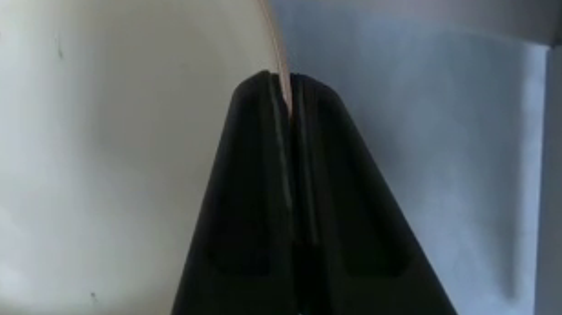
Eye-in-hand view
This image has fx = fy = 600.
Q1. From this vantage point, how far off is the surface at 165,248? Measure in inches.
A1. 6.4in

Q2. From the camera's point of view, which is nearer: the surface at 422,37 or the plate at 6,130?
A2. the plate at 6,130

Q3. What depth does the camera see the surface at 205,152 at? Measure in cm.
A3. 15.7cm

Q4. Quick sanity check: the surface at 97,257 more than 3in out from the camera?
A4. yes

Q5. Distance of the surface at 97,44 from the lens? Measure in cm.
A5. 16.0cm

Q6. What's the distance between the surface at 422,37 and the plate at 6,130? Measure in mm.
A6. 765mm

